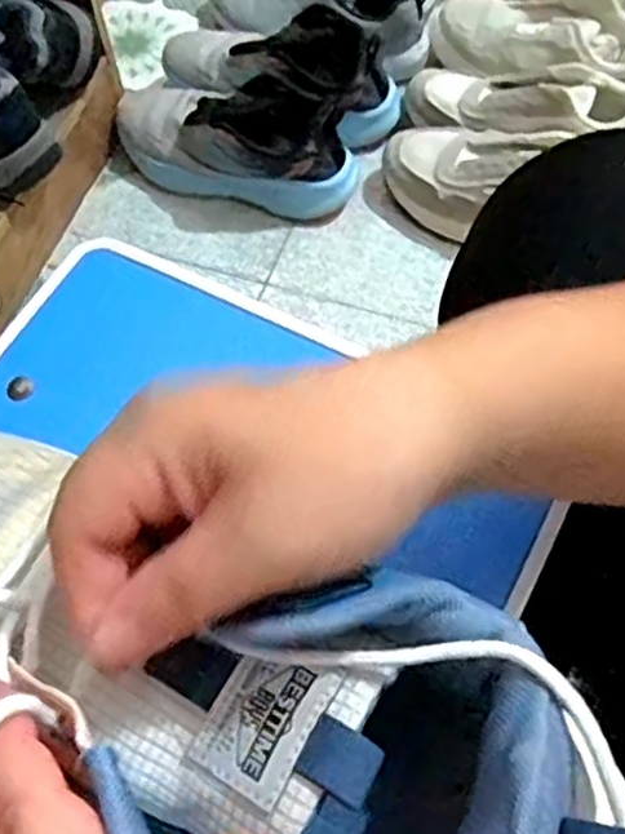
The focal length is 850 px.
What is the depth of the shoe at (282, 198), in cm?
93.7
